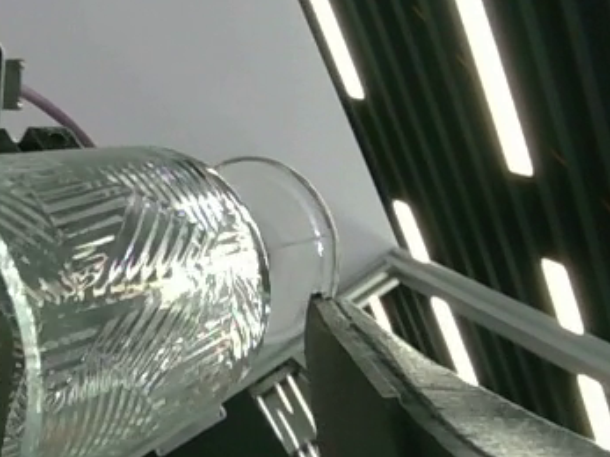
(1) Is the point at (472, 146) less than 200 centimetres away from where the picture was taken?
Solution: No
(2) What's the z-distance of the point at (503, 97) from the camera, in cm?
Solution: 250.6 centimetres
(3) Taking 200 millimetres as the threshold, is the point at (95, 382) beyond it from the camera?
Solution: No
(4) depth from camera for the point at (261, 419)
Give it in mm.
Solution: 1054 millimetres
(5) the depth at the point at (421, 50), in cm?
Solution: 277.0 centimetres
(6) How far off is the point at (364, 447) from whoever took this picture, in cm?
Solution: 10.7 centimetres
